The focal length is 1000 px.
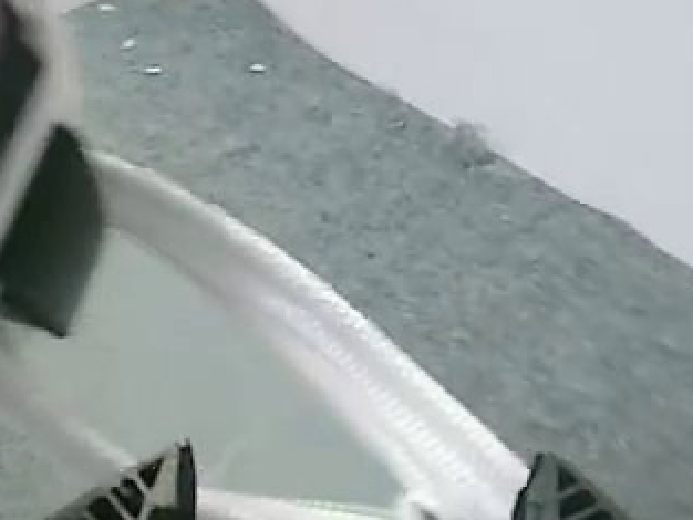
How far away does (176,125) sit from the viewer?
567 millimetres

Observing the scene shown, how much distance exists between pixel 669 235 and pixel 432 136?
14.5cm

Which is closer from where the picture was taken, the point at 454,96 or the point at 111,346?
the point at 111,346

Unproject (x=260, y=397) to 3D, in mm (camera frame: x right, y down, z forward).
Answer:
(-37, 59, 423)

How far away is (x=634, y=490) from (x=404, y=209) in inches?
7.61

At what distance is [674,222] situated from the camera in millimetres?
511

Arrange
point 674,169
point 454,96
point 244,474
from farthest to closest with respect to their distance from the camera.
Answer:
point 454,96 > point 674,169 > point 244,474

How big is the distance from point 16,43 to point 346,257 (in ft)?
1.210

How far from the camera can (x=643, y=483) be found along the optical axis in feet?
1.292

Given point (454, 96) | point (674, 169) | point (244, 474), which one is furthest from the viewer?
point (454, 96)

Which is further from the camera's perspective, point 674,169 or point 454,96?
point 454,96

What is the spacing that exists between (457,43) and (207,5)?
0.200 m

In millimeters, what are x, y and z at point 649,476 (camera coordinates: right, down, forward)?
(118, 85, 397)

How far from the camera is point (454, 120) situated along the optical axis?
596 mm

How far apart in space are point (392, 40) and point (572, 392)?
0.896 feet

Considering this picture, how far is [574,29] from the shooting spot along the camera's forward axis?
519mm

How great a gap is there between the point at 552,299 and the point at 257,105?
0.219 meters

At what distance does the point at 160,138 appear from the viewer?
1.821 feet

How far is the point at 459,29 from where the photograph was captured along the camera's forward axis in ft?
1.881

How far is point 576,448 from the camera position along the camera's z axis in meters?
0.405

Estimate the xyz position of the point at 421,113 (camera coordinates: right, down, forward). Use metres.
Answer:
(0.045, -0.088, 0.603)

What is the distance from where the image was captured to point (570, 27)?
1.704ft
